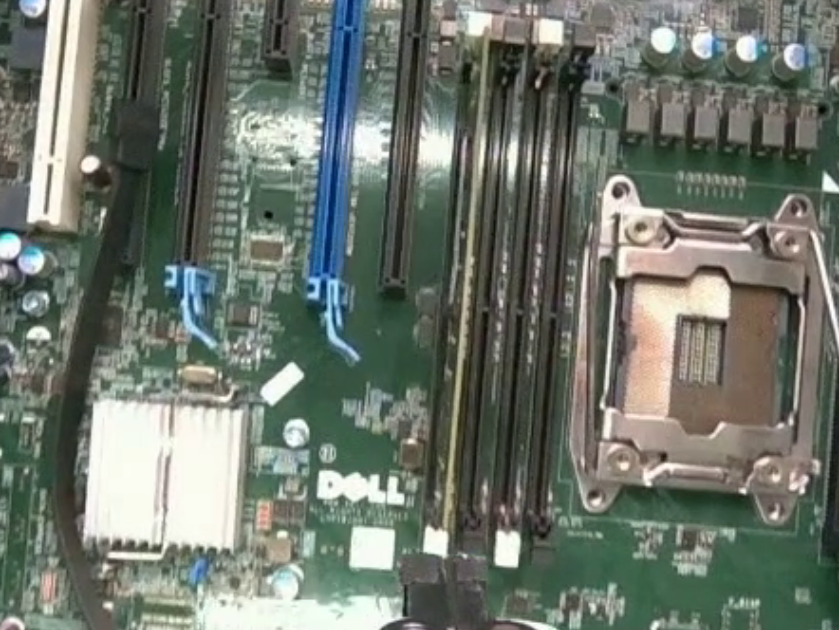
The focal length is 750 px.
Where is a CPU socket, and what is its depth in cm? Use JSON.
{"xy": [697, 336], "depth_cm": 22.9}
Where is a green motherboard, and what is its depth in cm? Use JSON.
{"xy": [348, 482], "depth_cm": 22.8}
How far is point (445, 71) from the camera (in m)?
0.231
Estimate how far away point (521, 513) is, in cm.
22.4
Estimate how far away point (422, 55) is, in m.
0.227
